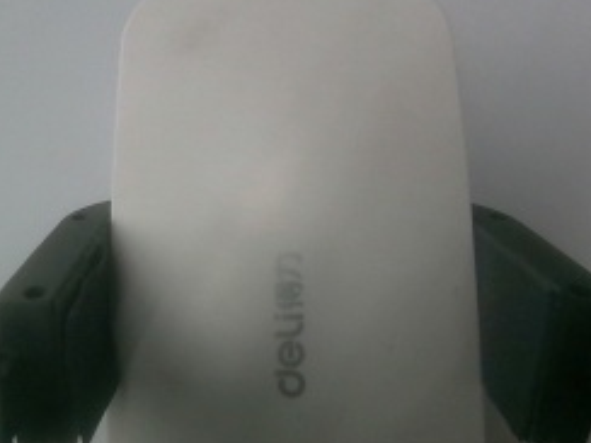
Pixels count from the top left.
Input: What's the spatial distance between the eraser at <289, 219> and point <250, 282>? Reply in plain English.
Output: I get 1.2 cm.
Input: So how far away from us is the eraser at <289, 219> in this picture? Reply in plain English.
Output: Roughly 9.0 cm from the viewpoint.
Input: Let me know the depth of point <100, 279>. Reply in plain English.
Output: The depth is 8.2 cm.
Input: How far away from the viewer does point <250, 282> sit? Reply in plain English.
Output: It's about 8.8 cm away.
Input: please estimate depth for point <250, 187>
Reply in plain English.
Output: The camera is 9.0 cm from point <250, 187>.
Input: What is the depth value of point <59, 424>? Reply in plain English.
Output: 7.1 cm from the camera.
